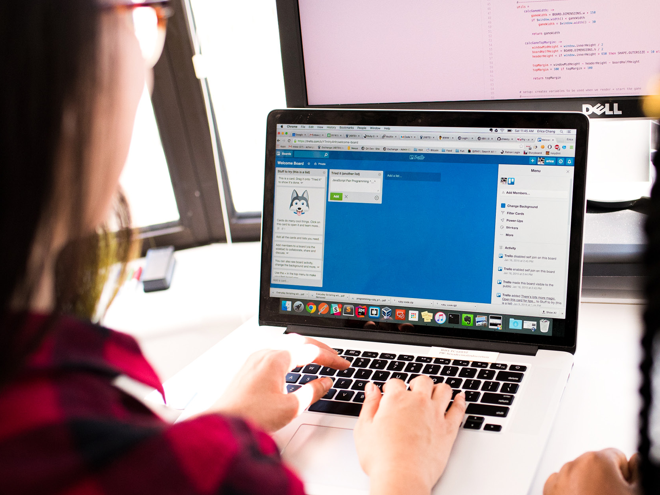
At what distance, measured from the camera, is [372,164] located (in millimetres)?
751

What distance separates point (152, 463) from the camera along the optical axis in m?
0.32

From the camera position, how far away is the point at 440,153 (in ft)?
2.39

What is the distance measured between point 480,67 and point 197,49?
609mm

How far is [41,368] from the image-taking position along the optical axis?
1.11 feet

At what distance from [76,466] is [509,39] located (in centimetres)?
75

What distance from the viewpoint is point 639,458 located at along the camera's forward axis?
21 centimetres

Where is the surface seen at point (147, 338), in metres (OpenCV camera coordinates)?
(-0.28, 0.14, 0.92)

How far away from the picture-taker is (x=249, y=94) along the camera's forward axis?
4.18ft

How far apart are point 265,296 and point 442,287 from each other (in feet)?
0.77

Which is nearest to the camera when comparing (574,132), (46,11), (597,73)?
(46,11)

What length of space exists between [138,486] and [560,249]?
54cm

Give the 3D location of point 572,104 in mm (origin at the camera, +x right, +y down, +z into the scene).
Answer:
(339, -200, 833)

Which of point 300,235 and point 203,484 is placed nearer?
point 203,484

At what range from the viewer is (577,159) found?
680 mm

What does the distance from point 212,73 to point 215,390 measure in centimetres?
73

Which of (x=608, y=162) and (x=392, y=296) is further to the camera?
(x=608, y=162)

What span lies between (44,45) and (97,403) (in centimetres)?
20

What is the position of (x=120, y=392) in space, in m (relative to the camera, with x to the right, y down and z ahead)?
(-0.13, 0.09, 0.37)

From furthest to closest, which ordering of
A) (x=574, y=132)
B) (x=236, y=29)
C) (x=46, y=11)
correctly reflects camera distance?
(x=236, y=29) → (x=574, y=132) → (x=46, y=11)

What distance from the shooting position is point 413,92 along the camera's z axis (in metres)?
0.89

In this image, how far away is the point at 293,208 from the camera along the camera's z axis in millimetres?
788

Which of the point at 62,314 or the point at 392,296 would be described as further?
the point at 392,296
